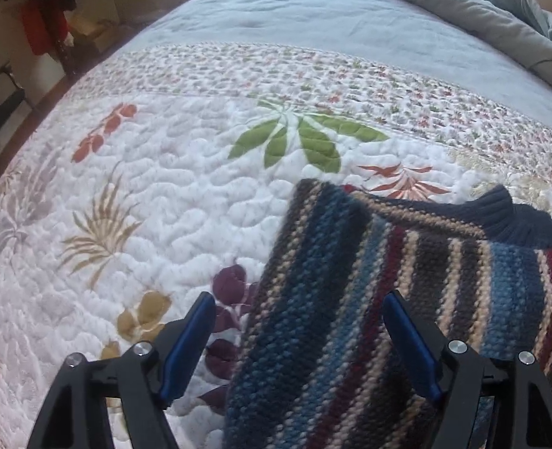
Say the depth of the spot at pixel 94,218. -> 18.6 centimetres
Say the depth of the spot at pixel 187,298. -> 15.1 centimetres
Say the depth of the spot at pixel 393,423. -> 10.3 centimetres
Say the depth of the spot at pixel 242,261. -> 16.2 centimetres
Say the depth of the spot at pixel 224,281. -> 15.6 centimetres
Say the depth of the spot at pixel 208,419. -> 11.5 centimetres
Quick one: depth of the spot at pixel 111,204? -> 19.1 centimetres
